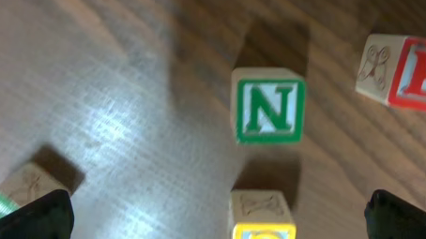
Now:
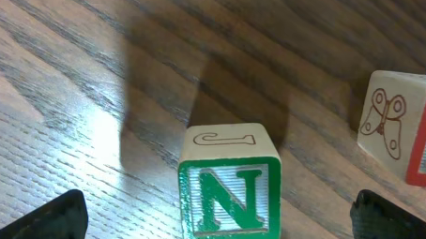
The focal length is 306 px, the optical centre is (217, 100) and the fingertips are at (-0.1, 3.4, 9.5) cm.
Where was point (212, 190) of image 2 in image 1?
[259, 101]
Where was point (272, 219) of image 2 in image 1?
[296, 125]
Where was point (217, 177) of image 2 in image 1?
[263, 91]
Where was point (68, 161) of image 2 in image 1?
[142, 92]
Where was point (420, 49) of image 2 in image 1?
[403, 21]
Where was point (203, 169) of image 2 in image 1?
[254, 84]
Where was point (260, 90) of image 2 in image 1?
[288, 44]
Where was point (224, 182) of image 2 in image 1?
[267, 95]
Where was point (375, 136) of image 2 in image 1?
[368, 78]
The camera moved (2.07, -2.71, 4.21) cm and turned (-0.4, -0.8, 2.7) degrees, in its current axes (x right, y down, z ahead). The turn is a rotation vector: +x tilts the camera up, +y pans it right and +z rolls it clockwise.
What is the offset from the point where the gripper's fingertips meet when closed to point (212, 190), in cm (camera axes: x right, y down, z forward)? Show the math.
Match in image 1: (259, 101)
Lens distortion: small
With the camera's turn undone = (259, 101) rotated by (0.4, 0.8, -2.7) degrees = (263, 97)
Parallax in y = 97 - 190 = -93 px
Pixels from centre = 97 - 100 = -3 px
Depth = (focal length * move down - pixels from centre * move ahead) / parallax = (306 * (-2.71) - (-3) * 4.21) / (-93) = (-829.26 - (-12.63)) / (-93) = -816.63 / (-93) = 8.8 cm
Right of the camera = (x - centre x) * depth / focal length = (212 - 217) * 8.8 / 306 = -0.1 cm
Down from the camera = (y - centre y) * depth / focal length = (190 - 100) * 8.8 / 306 = 2.6 cm
From the fingertips = (right, down, depth) - fingertips = (-0.1, 2.6, 8.8) - (-0.1, 3.4, 9.5) = (0.0, -0.8, -0.7) cm
If I closed now, would that point be between the fingertips? maybe
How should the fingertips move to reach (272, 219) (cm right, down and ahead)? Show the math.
Match in image 1: (296, 125)
Lens distortion: small
With the camera's turn undone = (296, 125) rotated by (0.4, 0.8, -2.7) degrees = (302, 119)
Parallax in y = 119 - 219 = -100 px
Pixels from centre = 119 - 100 = 19 px
Depth = (focal length * move down - pixels from centre * move ahead) / parallax = (306 * (-2.71) - 19 * 4.21) / (-100) = (-829.26 - 79.99) / (-100) = -909.25 / (-100) = 9.1 cm
Right of the camera = (x - centre x) * depth / focal length = (272 - 217) * 9.1 / 306 = 1.6 cm
Down from the camera = (y - centre y) * depth / focal length = (219 - 100) * 9.1 / 306 = 3.5 cm
From the fingertips = (right, down, depth) - fingertips = (1.6, 3.5, 9.1) - (-0.1, 3.4, 9.5) = (1.7, 0.1, -0.4) cm
If I closed now, would that point be between the fingertips? yes
